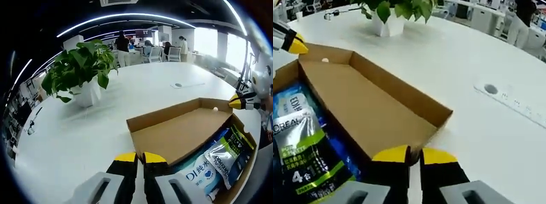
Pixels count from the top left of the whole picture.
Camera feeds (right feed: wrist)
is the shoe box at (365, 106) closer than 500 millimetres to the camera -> yep
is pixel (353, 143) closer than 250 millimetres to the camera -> yep
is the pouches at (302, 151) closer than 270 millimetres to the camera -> yep
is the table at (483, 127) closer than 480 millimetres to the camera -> yep
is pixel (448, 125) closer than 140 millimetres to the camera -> nope
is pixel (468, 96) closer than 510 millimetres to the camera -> yep
